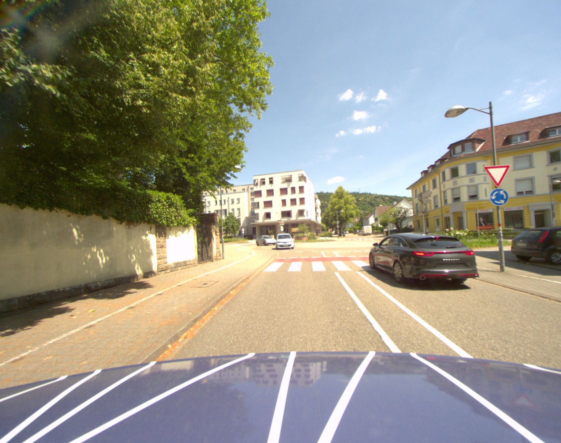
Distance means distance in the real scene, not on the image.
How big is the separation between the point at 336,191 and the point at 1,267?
59783 mm

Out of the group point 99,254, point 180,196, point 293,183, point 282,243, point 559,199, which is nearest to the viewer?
point 99,254

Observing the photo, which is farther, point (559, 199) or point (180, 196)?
point (559, 199)

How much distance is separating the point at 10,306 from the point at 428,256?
28.4 ft

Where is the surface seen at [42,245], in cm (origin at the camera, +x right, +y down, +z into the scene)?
(-512, 54, 533)

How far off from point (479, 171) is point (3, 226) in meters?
41.5

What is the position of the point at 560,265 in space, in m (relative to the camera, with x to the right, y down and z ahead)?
(10.47, 1.62, 8.03)

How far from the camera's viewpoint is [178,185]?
12.9 m

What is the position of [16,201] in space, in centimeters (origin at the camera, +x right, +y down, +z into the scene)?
(-507, -37, 485)

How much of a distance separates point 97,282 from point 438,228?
45.0 meters

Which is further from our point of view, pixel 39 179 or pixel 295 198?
pixel 295 198

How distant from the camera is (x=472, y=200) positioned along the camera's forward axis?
30.6 metres

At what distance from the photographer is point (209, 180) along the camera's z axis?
1344 cm

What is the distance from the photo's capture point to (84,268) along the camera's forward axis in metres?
6.19

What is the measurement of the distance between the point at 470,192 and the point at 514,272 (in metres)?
29.5

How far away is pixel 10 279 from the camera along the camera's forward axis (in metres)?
4.74

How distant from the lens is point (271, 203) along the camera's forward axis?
5974 cm

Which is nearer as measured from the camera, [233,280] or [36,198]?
[36,198]

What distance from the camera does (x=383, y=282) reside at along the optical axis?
7265 millimetres

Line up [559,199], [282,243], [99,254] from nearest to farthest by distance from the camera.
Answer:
1. [99,254]
2. [282,243]
3. [559,199]

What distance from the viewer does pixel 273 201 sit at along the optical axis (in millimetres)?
59557

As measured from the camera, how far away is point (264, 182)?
66.4m

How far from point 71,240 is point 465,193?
130ft
